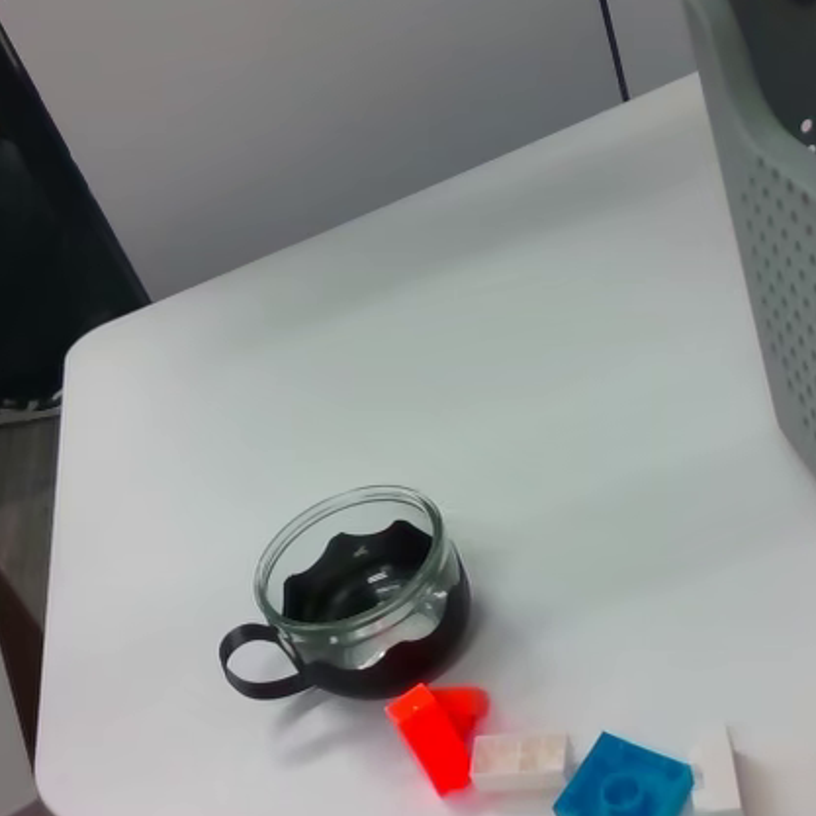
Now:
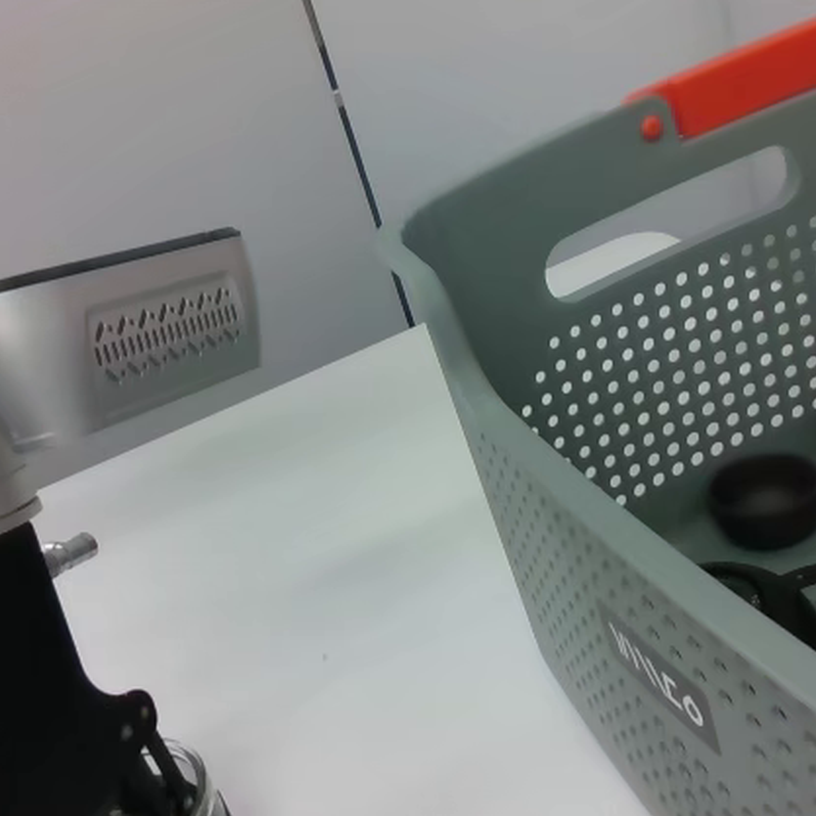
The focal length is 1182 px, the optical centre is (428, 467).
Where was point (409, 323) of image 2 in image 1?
[624, 97]
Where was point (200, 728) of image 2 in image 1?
[423, 486]
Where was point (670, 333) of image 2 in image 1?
out of view
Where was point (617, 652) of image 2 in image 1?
out of view
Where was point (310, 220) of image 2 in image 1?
out of view
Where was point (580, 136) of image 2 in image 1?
out of view
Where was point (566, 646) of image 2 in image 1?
out of view
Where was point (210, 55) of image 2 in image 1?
out of view
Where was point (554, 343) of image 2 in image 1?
out of view
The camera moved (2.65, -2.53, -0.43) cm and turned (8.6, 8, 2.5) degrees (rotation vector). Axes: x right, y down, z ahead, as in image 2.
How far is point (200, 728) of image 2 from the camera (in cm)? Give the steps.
Same point in image 1: (423, 486)
Lens distortion: small
Without the rotation = (423, 486) rotated by (-8.6, -8, -2.5) degrees = (260, 671)
Parallax in x = 260 − 200 = 60 px
Pixels from centre = 260 − 428 = -168 px
Depth = (focal length × move right − pixels from centre × move ahead) ÷ parallax = (1182 × 2.65 − (-168) × (-0.43)) ÷ 60 = (3132.3 − 72.24) ÷ 60 = 3060.06 ÷ 60 = 51.0 cm
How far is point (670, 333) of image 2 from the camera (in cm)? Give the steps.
Same point in image 1: out of view, so can't triangulate
Depth by eye ≈ 49.1 cm
